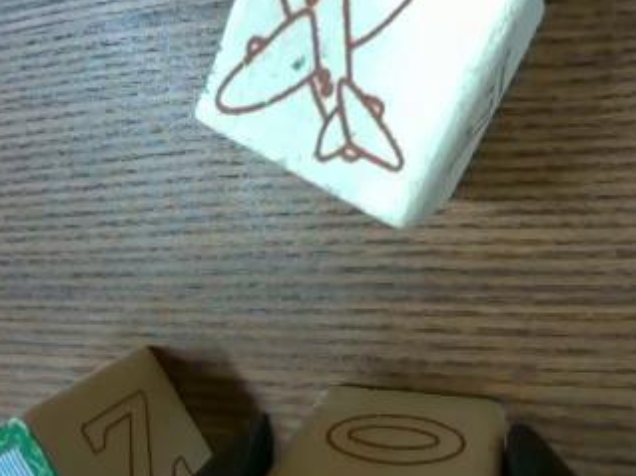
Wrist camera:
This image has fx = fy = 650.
What's the camera depth reading for point <232, 345>? No need to be exact. Tell me briefly.
Answer: It's roughly 117 millimetres from the lens.
whats closer to the camera point <14, 80> or point <567, 206>
Tell me briefly.
Answer: Point <567, 206> is closer.
How far is point <42, 14> from me, looking through this camera? No need to be exact. Tell me briefly.
Answer: Looks like 119 millimetres.
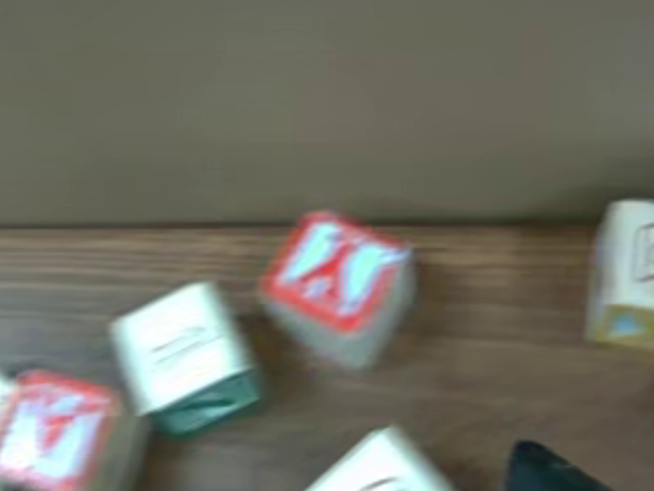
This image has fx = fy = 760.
What's the camera depth reading for point <416, 403>? No need to be exact. Tell me briefly.
Answer: It's roughly 228 millimetres from the lens.
whats closer to the camera point <370, 415> or point <300, 78>
Tell me briefly.
Answer: Point <300, 78> is closer.
How far is point <61, 316> from me, looking through this camera? No need to be exact. Tell me briefly.
Answer: Looks like 253 millimetres.
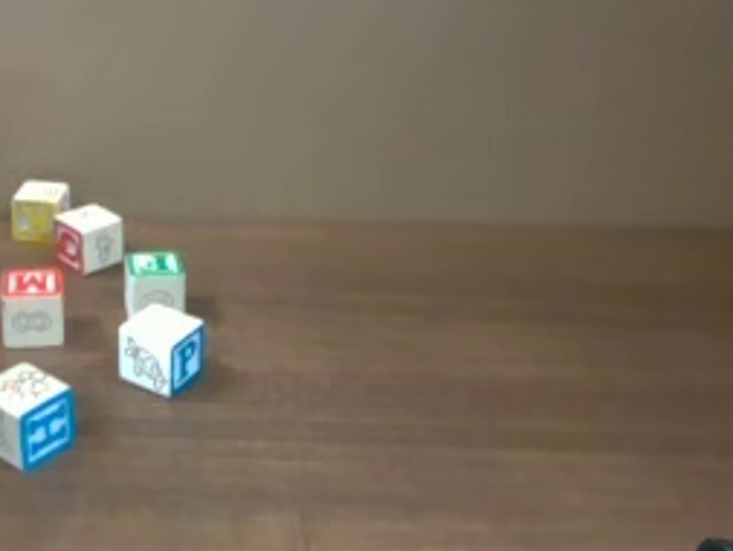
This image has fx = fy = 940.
What's the camera depth reading for point <39, 453>? No need to be exact. Tell me briefly.
Answer: It's roughly 386 millimetres from the lens.
whats closer to the camera point <467, 381> or point <517, 102>
Tell me briefly.
Answer: Point <467, 381> is closer.
How far is point <653, 488> from me, looking through this camera? No need to be exact. Tell me briefly.
Answer: Looks like 432 millimetres.
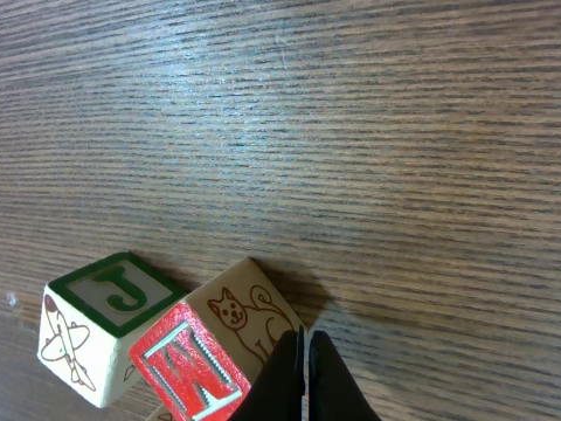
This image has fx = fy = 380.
What's the camera depth reading for point <420, 308>? No need to be exact. Tell me briefly.
Answer: It's roughly 96 millimetres from the lens.
whats closer to the camera point <537, 96> or point <144, 347>
Tell me briefly.
Answer: Point <537, 96> is closer.
How far is point <538, 299> from me, looking through this camera? No need to be exact. Tell me briefly.
Answer: Looks like 83 millimetres.
